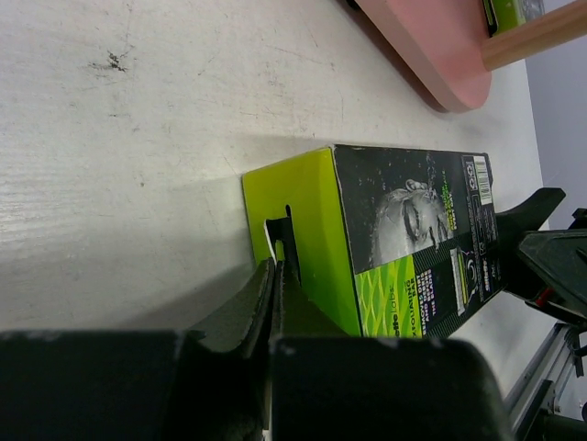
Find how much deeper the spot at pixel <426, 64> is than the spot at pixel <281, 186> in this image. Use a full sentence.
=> The difference in camera distance, the spot at pixel <426, 64> minus the spot at pixel <281, 186>, is 4.7 inches.
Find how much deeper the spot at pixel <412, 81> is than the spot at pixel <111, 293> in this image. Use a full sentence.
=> The difference in camera distance, the spot at pixel <412, 81> minus the spot at pixel <111, 293>, is 7.0 inches.
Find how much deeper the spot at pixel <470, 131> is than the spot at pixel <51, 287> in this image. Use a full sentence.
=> The difference in camera distance, the spot at pixel <470, 131> minus the spot at pixel <51, 287>, is 11.0 inches.
